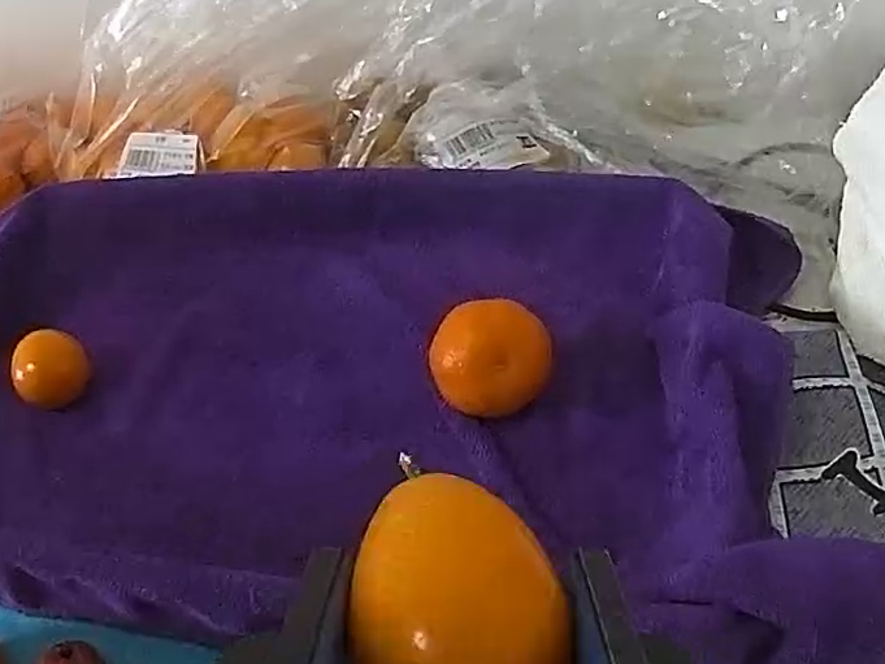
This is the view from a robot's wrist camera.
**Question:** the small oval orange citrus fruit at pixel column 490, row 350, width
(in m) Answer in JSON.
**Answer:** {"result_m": 0.04}

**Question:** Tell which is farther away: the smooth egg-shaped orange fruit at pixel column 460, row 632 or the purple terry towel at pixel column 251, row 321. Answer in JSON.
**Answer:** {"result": "purple terry towel"}

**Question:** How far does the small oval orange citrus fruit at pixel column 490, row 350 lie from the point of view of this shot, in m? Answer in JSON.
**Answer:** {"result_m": 0.27}

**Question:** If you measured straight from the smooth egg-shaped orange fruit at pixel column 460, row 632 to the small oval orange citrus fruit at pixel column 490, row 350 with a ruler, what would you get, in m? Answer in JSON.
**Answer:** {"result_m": 0.18}

